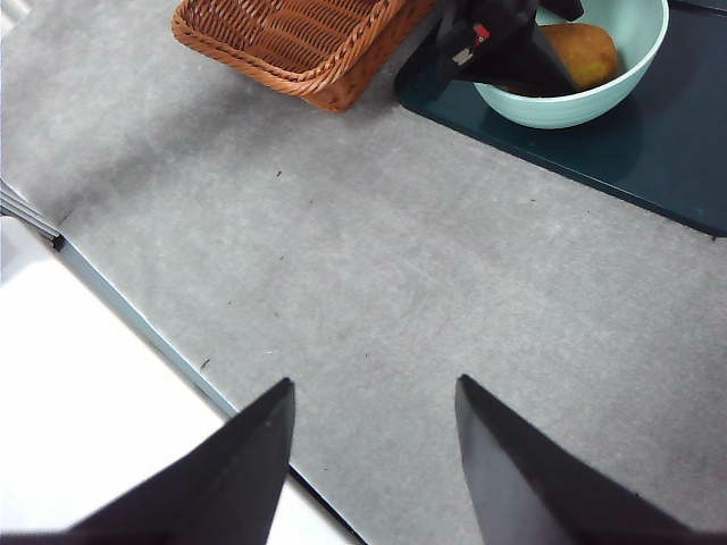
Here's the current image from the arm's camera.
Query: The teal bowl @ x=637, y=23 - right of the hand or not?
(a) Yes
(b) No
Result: a
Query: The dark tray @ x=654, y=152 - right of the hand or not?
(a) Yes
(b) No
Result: a
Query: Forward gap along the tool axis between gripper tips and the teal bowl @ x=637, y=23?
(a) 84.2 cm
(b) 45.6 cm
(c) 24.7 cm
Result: c
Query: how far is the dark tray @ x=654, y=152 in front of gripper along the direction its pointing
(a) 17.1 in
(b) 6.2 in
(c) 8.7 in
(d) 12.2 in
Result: c
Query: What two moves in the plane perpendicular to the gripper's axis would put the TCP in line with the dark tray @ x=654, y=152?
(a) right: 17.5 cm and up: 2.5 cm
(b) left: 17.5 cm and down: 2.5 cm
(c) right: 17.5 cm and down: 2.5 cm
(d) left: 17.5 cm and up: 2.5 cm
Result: a
